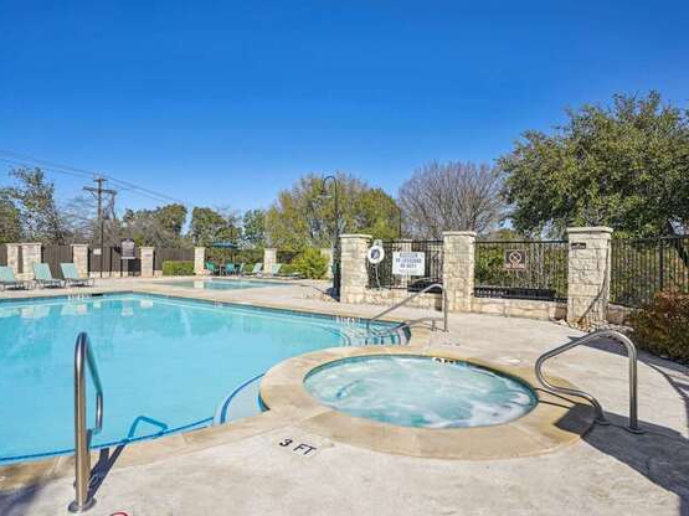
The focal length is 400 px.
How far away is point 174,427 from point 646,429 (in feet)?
15.3

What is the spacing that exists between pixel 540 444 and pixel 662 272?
21.8 feet

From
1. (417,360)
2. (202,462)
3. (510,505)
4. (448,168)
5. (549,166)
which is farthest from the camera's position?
(448,168)

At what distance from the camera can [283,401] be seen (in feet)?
13.0

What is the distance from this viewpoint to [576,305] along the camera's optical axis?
29.4 ft

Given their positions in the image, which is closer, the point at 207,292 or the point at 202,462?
the point at 202,462

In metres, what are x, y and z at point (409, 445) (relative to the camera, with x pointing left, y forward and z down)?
(-0.48, 3.02, 1.41)

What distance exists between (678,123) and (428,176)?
1567 cm

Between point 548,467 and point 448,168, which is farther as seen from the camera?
point 448,168

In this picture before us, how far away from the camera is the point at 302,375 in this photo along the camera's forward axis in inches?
192

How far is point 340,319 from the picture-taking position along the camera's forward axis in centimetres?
997

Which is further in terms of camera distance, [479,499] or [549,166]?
[549,166]

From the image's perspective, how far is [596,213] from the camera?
14032mm

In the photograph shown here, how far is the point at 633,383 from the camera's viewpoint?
3.31m

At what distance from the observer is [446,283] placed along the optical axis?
34.8 feet

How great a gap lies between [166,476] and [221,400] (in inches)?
116

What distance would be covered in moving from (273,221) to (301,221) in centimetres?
249

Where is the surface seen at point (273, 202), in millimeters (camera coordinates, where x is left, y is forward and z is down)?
(6145, 34821, -4788)

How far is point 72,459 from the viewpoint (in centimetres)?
271

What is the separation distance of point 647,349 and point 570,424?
14.4 feet

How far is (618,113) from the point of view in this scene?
50.7 ft

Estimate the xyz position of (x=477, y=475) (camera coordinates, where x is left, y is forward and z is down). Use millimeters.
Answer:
(-872, 2663, 1432)

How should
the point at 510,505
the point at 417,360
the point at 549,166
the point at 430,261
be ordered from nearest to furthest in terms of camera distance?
the point at 510,505
the point at 417,360
the point at 430,261
the point at 549,166
